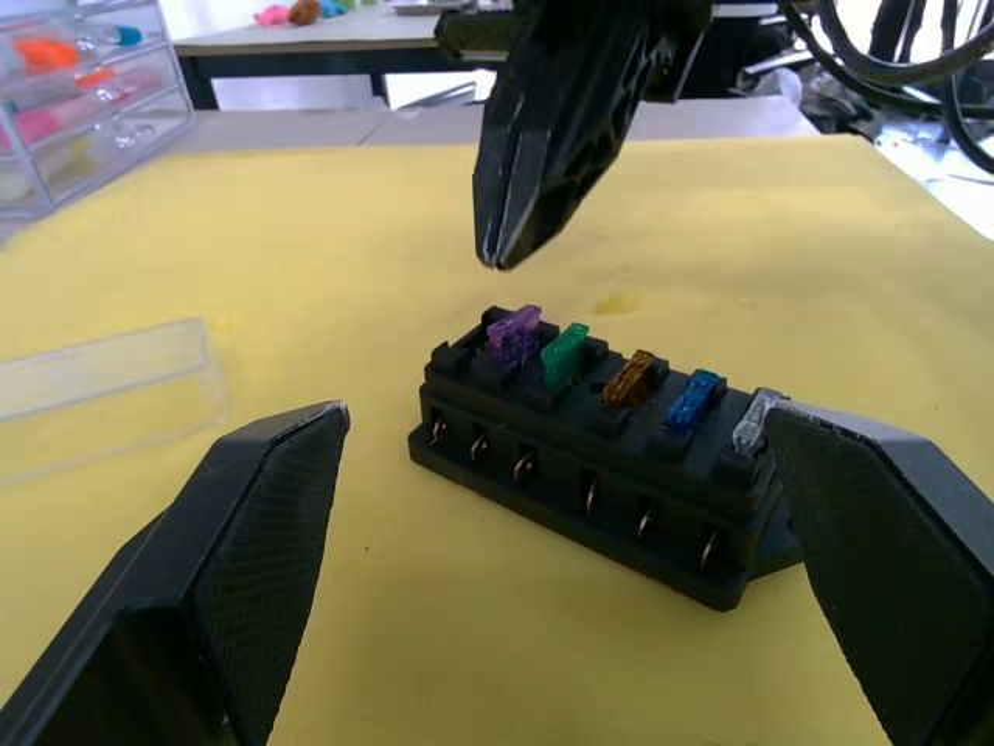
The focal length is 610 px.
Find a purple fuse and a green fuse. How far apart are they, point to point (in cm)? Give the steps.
Purple fuse: pixel (513, 334), depth ≈ 17.0 cm
Green fuse: pixel (564, 356), depth ≈ 16.2 cm
Gap across the image ≈ 1.5 cm
Depth gap = 17.0 − 16.2 = 0.8 cm
Total distance = √(gap across the image² + depth gap²) = √(1.5² + 0.8²) = 1.7 cm
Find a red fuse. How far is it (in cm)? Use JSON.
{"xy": [629, 387], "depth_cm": 15.4}
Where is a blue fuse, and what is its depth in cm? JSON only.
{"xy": [688, 411], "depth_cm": 14.4}
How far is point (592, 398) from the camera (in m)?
0.16
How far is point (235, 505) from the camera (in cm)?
6.6
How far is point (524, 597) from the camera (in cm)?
14.6
